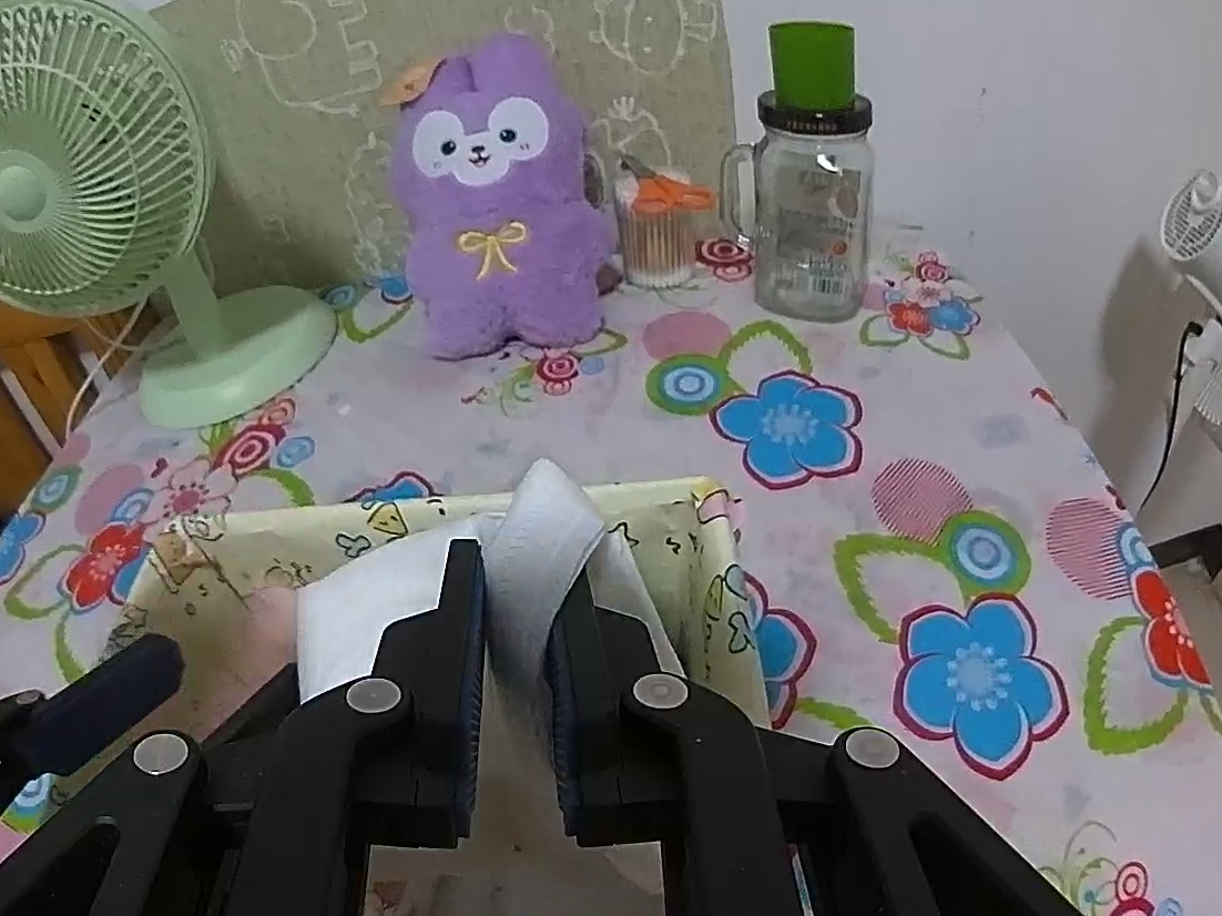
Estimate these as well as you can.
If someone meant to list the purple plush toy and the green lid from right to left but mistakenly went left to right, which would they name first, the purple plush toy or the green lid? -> The purple plush toy
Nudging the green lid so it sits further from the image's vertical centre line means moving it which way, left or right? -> Right
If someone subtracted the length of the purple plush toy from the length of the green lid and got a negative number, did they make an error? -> No
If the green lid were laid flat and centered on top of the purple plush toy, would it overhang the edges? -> No
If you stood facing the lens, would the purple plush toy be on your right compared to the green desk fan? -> No
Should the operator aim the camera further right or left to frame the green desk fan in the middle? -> Left
